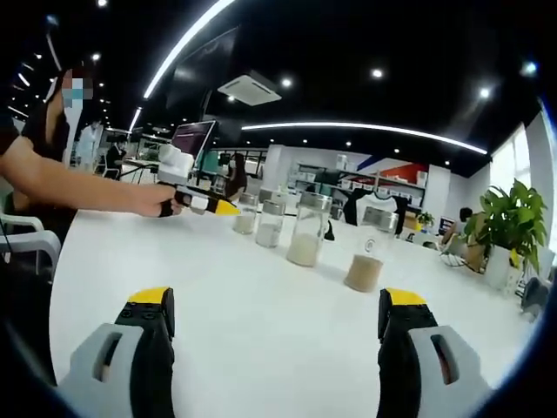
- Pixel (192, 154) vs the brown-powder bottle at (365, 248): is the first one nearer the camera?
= Nope.
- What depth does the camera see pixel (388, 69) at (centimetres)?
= 172.2
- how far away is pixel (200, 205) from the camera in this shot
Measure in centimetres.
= 33.0
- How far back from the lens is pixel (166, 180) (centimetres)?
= 30.2
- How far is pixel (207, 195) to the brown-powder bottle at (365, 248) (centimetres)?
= 29.9
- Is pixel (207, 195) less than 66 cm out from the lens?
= Yep.
